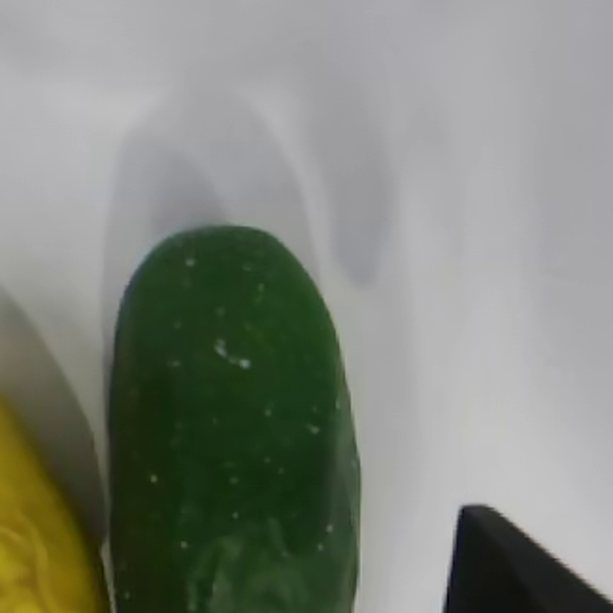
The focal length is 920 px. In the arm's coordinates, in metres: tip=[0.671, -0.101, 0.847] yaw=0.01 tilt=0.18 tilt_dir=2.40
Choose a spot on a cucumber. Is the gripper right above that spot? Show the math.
Cucumber: at (227, 564)
Going straight down, the gripper lands at: (212, 529)
Error right in the picture: about 0.002 m
Error up in the picture: about -0.005 m
Picture right, in the arm's axes = (cos(yaw), sin(yaw)) = (cos(0.01), sin(0.01)) = (1.000, 0.010)
Picture up, in the arm's axes = (-sin(yaw), cos(yaw)) = (-0.010, 1.000)
Move = error right * picture right + error up * picture up = 0.002 * (1.000, 0.010) + (-0.005) * (-0.010, 1.000) = (0.002, -0.005) m
New position = tip + move = (0.671, -0.101) + (0.002, -0.005) = (0.673, -0.106) m
Distance to move = sqrt(0.002^2 + (-0.005)^2) = 0.005 m
Lined up (within 0.02 m)? 0.005 < 0.02, so yes
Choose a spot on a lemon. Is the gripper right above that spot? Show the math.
Lemon: at (19, 600)
Going straight down, the gripper lands at: (212, 529)
Error right in the picture: about -0.031 m
Error up in the picture: about -0.017 m
Picture right, in the arm's axes = (cos(yaw), sin(yaw)) = (cos(0.01), sin(0.01)) = (1.000, 0.010)
Picture up, in the arm's axes = (-sin(yaw), cos(yaw)) = (-0.010, 1.000)
Move = error right * picture right + error up * picture up = -0.031 * (1.000, 0.010) + (-0.017) * (-0.010, 1.000) = (-0.031, -0.017) m
New position = tip + move = (0.671, -0.101) + (-0.031, -0.017) = (0.640, -0.118) m
Distance to move = sqrt((-0.031)^2 + (-0.017)^2) = 0.035 m
Lined up (within 0.02 m)? 0.035 >= 0.02, so no
